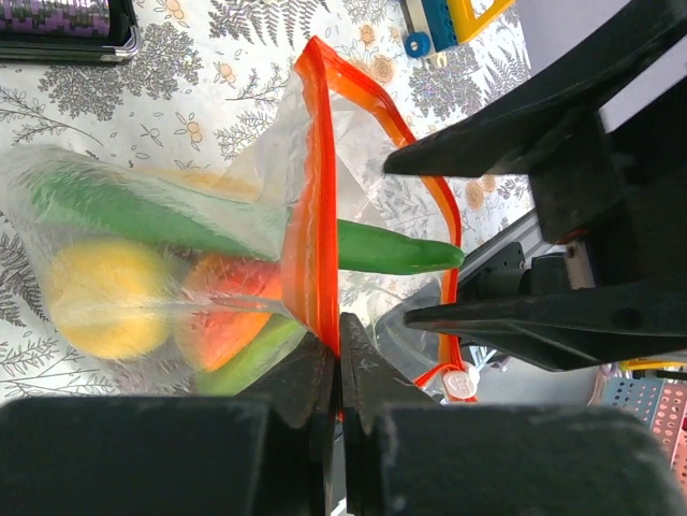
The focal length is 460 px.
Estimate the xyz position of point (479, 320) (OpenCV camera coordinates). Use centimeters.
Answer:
(5.0, 2.3, 17.0)

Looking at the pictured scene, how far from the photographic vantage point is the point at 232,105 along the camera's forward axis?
15.36 inches

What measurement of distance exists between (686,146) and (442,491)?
0.611 feet

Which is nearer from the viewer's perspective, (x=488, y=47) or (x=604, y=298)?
(x=604, y=298)

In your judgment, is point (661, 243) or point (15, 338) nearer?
point (661, 243)

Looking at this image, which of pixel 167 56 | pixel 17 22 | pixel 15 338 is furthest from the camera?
pixel 167 56

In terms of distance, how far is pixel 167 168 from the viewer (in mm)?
354

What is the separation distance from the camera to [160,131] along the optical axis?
1.152 ft

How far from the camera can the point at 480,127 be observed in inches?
7.48

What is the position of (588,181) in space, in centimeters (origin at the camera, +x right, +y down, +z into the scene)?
(10.2, -3.2, 19.0)

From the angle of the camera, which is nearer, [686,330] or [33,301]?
[686,330]

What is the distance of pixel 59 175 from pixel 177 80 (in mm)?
131

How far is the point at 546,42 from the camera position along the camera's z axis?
709mm

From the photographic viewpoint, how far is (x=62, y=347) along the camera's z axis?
0.304 m

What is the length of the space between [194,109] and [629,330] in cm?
33.8

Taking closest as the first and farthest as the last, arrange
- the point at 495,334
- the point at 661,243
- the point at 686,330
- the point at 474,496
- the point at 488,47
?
the point at 474,496
the point at 686,330
the point at 661,243
the point at 495,334
the point at 488,47

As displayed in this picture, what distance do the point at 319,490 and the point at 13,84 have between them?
1.122 ft

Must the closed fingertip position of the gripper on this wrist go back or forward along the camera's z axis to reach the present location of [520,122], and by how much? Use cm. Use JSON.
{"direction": "forward", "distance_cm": 3.8}

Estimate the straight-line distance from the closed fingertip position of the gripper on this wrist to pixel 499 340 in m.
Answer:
0.086

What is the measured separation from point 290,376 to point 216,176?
311 mm

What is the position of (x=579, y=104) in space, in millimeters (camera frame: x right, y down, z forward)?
(92, -59, 179)

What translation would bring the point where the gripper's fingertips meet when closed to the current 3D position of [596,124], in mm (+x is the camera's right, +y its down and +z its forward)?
(104, -75, 37)

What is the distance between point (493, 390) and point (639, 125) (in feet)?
1.614

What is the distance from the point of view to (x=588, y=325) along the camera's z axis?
15.1 cm

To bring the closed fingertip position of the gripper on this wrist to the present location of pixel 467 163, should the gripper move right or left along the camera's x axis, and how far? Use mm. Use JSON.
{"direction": "right", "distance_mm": 59}

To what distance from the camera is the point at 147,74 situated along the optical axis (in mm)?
347

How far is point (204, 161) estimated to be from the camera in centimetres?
37.2
